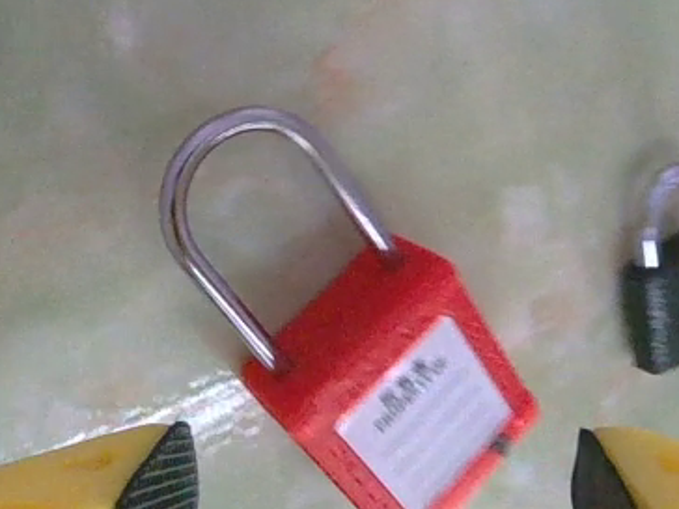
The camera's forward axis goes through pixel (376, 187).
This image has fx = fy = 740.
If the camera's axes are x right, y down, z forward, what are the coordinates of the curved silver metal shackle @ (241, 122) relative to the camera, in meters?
[-0.022, -0.011, 0.121]
